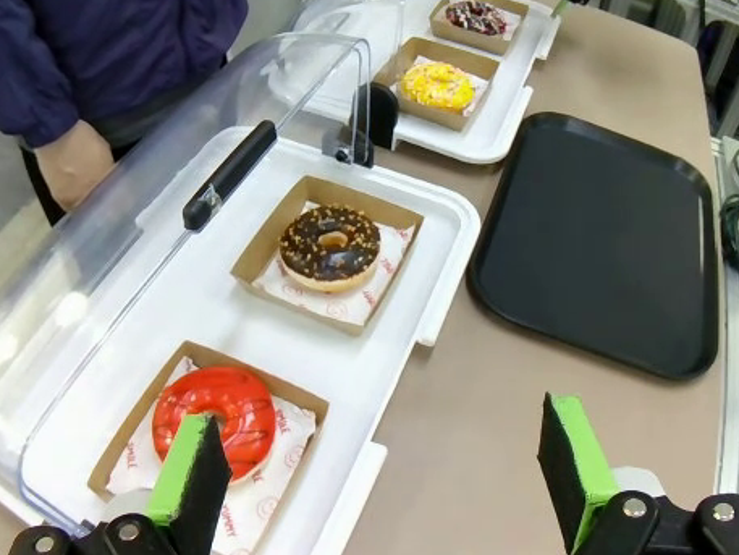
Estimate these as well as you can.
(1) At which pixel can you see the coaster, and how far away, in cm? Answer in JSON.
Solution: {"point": null, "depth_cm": null}
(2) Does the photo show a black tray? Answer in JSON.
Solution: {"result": true}
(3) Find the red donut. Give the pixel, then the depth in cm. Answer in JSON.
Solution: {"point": [251, 416], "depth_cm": 40.7}
